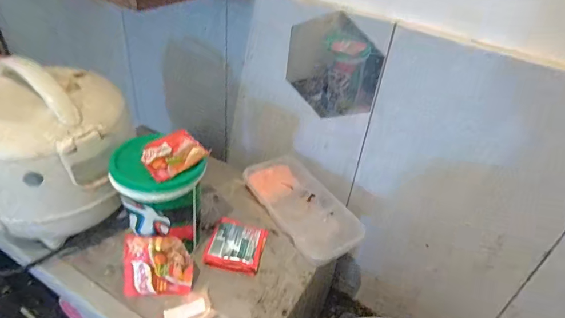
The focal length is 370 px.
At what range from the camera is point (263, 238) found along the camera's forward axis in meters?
0.557

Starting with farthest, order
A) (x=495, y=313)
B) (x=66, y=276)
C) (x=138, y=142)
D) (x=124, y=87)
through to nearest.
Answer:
(x=124, y=87) > (x=495, y=313) > (x=66, y=276) > (x=138, y=142)

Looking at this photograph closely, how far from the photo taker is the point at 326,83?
2.757ft

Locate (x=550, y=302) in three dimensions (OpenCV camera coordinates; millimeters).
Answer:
(397, 211, 546)

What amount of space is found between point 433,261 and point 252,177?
34.9cm

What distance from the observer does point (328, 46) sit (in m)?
0.794

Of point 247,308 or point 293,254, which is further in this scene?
point 293,254

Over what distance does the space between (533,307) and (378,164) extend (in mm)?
315

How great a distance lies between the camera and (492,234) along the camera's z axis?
559 mm

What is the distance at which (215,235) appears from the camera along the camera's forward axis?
1.779 feet

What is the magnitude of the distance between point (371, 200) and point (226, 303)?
0.315 meters

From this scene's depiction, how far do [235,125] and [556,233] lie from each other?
576 millimetres

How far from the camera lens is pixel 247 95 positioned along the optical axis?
28.25 inches

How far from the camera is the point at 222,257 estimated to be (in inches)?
20.52

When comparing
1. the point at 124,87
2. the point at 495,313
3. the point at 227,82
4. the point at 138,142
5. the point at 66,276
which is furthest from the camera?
the point at 124,87

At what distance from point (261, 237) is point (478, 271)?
1.185 feet

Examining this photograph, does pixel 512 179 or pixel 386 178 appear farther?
pixel 386 178

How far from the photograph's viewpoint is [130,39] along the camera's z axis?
2.741 feet

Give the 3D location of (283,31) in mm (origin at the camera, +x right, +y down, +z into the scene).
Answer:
(1, -209, 592)

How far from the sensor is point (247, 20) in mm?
619

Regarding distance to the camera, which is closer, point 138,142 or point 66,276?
point 138,142

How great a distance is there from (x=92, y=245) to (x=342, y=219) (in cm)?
36.6

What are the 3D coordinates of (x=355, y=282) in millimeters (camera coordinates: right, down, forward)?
(152, 257, 773)
